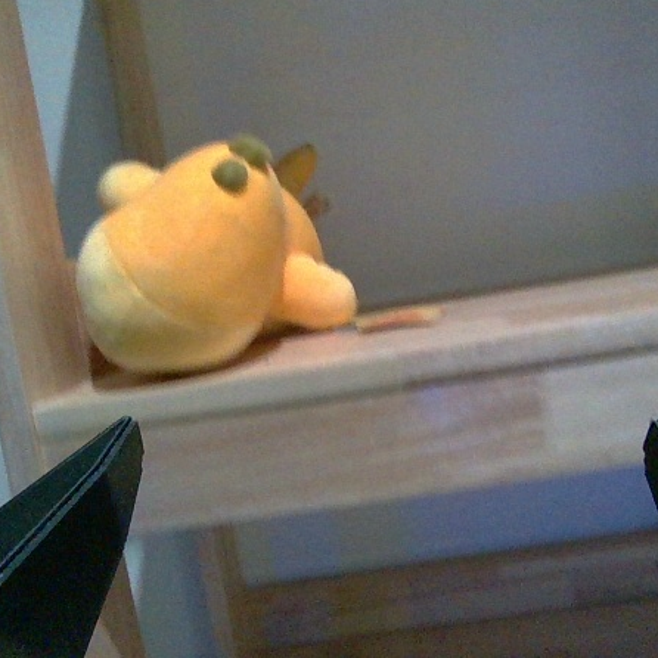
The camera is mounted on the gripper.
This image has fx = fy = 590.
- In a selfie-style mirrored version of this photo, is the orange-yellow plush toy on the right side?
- Yes.
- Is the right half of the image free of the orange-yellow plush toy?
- Yes.
